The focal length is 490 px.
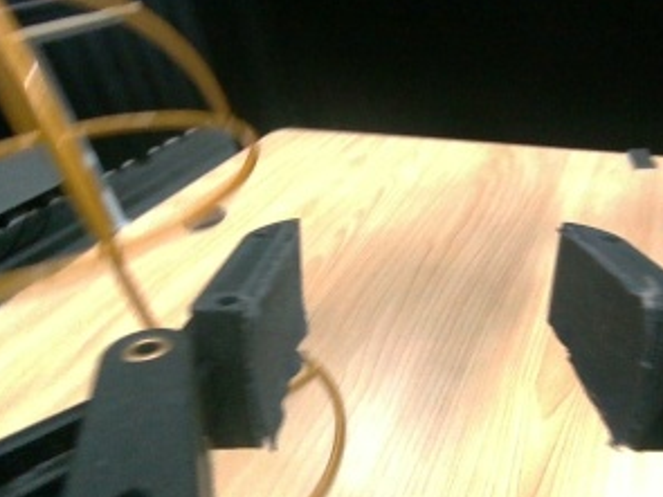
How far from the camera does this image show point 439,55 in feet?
3.90

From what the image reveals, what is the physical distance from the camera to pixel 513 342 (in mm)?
320

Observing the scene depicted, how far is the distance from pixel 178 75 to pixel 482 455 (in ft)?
8.40

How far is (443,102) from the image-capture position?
4.092ft

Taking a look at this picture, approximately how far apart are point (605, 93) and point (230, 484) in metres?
1.04

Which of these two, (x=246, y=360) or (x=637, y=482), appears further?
(x=637, y=482)

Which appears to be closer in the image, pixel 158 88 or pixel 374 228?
pixel 374 228

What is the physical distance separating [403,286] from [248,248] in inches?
12.14

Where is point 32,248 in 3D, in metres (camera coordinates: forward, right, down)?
(1.891, -1.085, -0.001)

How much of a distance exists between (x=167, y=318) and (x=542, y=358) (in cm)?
29.3

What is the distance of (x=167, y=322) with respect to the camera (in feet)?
1.35

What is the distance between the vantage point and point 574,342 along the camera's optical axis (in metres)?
0.09

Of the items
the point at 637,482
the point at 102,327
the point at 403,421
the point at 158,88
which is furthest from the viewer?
the point at 158,88

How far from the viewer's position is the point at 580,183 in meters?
0.47

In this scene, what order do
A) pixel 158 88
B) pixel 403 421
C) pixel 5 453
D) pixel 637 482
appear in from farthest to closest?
pixel 158 88, pixel 403 421, pixel 637 482, pixel 5 453

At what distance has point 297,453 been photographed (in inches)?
11.23

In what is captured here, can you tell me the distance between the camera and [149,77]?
7.736 ft

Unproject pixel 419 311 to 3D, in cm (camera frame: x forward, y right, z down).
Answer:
(36.3, 6.7, 4.7)

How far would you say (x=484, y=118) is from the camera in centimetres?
119.0

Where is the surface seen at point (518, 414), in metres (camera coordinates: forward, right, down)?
(0.274, 0.109, 0.097)

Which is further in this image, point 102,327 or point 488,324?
point 102,327

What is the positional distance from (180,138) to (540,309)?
261.7 centimetres

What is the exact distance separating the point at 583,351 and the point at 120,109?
248.1 cm
